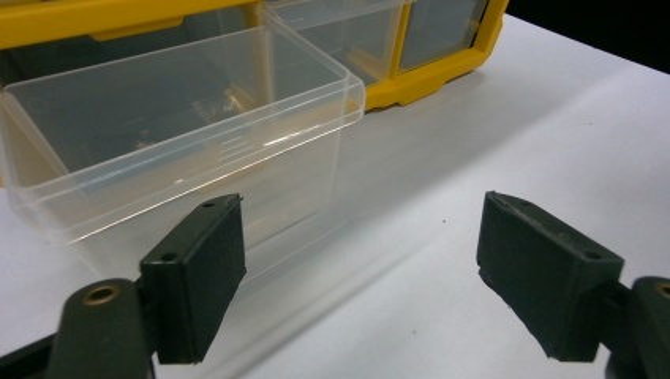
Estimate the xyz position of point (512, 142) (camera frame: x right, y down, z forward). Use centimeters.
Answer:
(14.9, -3.9, 28.6)

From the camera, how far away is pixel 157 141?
0.638 feet

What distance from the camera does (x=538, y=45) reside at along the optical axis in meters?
0.422

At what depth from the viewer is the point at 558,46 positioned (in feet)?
1.388

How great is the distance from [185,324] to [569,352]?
0.237 ft

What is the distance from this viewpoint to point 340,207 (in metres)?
0.227

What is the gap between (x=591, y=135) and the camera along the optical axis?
0.990ft

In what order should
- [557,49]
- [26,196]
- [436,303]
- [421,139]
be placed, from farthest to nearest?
[557,49] > [421,139] > [436,303] > [26,196]

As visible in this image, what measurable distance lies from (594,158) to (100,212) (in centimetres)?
33.6

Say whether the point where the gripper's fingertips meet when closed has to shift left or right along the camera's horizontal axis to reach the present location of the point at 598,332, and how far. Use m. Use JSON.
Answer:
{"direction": "right", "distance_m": 0.036}

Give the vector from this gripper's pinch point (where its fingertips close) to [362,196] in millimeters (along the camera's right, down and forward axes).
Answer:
(9, -3, 121)

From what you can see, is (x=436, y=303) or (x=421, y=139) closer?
(x=436, y=303)

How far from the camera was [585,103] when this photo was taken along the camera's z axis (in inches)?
13.24

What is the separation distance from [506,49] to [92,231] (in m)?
0.449

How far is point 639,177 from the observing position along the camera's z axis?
0.875 feet

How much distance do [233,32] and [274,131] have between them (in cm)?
9.1

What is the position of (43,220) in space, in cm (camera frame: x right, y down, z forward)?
(-7.9, 0.8, 9.2)

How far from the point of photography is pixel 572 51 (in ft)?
1.366

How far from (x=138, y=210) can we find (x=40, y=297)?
12.0 centimetres

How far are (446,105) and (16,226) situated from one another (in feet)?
1.078

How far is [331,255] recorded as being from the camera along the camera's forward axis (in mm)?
201

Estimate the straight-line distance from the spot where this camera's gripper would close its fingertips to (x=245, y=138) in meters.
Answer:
0.047

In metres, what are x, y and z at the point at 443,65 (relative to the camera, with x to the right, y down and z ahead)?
(0.100, -0.116, 0.317)

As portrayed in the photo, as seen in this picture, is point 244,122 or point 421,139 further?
point 421,139

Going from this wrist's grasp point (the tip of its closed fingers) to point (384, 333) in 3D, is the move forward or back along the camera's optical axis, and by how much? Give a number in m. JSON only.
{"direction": "forward", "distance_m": 0.058}

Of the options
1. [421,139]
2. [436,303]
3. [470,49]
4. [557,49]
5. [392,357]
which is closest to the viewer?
[392,357]

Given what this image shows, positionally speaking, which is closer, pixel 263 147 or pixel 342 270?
pixel 263 147
